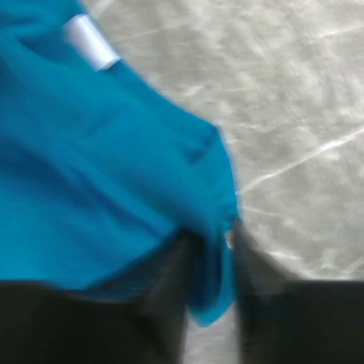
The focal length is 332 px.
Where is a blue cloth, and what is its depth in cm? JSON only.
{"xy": [48, 153], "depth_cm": 16.4}
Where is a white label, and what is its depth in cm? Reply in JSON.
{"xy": [91, 40], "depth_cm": 16.4}
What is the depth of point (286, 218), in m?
0.250
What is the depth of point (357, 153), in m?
0.261
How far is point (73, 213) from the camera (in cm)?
18.3
